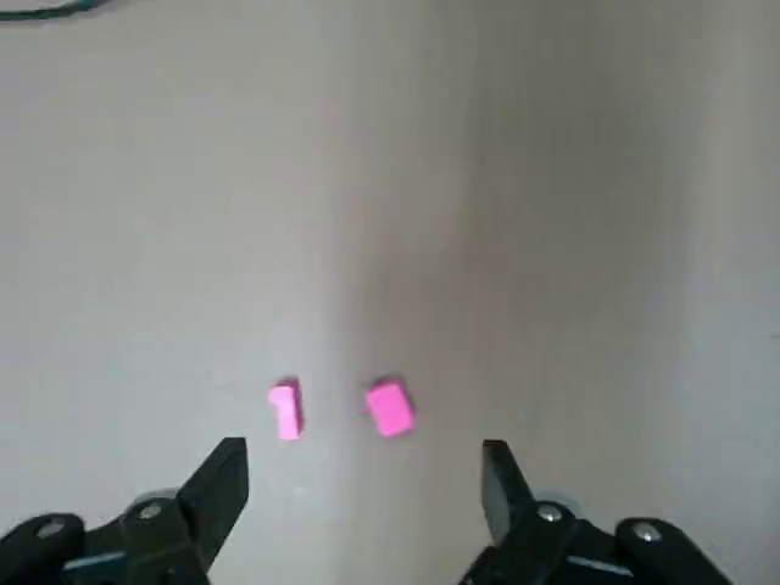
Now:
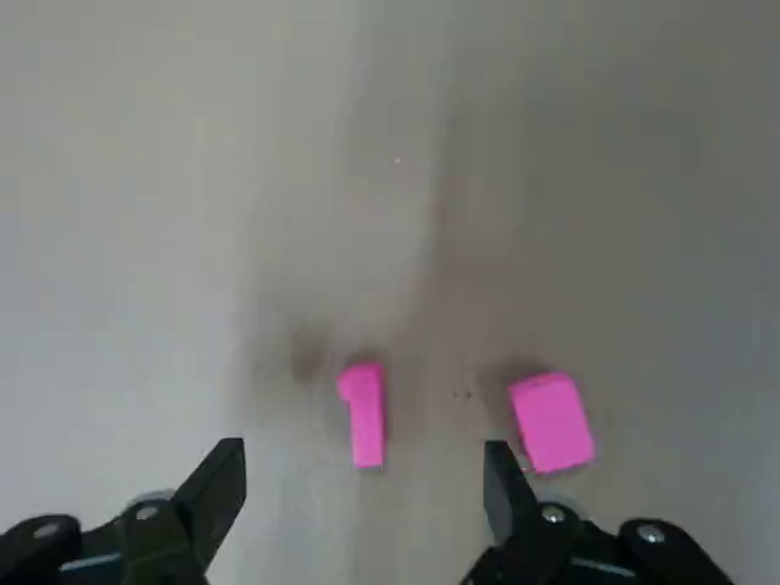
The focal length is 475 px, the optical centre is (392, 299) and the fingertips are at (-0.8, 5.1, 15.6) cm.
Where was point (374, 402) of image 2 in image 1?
[292, 404]
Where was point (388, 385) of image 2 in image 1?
[300, 393]
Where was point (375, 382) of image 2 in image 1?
[292, 392]
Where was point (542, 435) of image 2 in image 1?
[384, 416]
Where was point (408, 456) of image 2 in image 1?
[314, 433]
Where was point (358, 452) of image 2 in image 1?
[283, 433]
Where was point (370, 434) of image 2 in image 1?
[290, 422]
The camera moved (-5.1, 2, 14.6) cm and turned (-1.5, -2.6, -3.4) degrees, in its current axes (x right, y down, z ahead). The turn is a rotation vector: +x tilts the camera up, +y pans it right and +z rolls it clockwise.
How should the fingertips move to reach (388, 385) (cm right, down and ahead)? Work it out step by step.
In image 1: (300, 393)
Lens distortion: small
Corrected for the turn = (300, 393) rotated by (1.5, 2.6, 3.4) degrees = (318, 375)
Disparity in x = 318 - 388 = -70 px
Pixels from centre = 318 - 392 = -74 px
Depth = (focal length * move right - pixels from centre * move ahead) / disparity = (475 * (-5.1) - (-74) * 14.6) / (-70) = (-2422.5 - (-1080.4)) / (-70) = -1342.1 / (-70) = 19.2 cm
Right of the camera = (x - centre x) * depth / focal length = (388 - 392) * 19.2 / 475 = -0.2 cm
Down from the camera = (y - centre y) * depth / focal length = (385 - 299) * 19.2 / 475 = 3.5 cm
From the fingertips = (right, down, depth) - fingertips = (-0.2, 3.5, 19.2) - (-0.8, 5.1, 15.6) = (0.6, -1.6, 3.6) cm
Between the fingers? no
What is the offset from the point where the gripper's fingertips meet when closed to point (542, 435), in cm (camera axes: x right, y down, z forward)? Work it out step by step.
In image 1: (384, 416)
Lens distortion: small
Corrected for the turn = (384, 416) rotated by (1.5, 2.6, 3.4) degrees = (399, 403)
Disparity in x = 399 - 542 = -143 px
Pixels from centre = 399 - 392 = 7 px
Depth = (focal length * move right - pixels from centre * move ahead) / disparity = (475 * (-5.1) - 7 * 14.6) / (-143) = (-2422.5 - 102.2) / (-143) = -2524.7 / (-143) = 17.7 cm
Right of the camera = (x - centre x) * depth / focal length = (542 - 392) * 17.7 / 475 = 5.6 cm
Down from the camera = (y - centre y) * depth / focal length = (435 - 299) * 17.7 / 475 = 5.1 cm
From the fingertips = (right, down, depth) - fingertips = (5.6, 5.1, 17.7) - (-0.8, 5.1, 15.6) = (6.4, 0.0, 2.1) cm
Between the fingers? no
